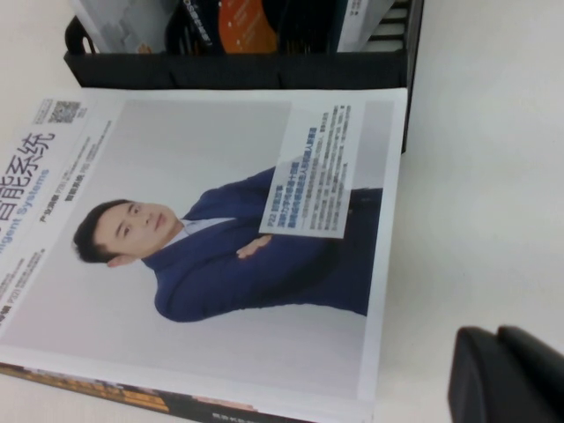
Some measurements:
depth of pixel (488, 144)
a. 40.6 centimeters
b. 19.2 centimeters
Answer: a
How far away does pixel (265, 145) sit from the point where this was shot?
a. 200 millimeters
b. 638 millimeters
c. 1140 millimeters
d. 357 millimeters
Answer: d
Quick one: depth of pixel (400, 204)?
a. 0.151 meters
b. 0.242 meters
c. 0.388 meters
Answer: c
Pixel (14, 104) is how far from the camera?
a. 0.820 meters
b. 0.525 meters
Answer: b
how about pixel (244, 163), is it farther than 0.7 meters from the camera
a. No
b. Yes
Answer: a
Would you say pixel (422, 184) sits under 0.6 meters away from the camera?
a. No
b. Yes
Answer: b
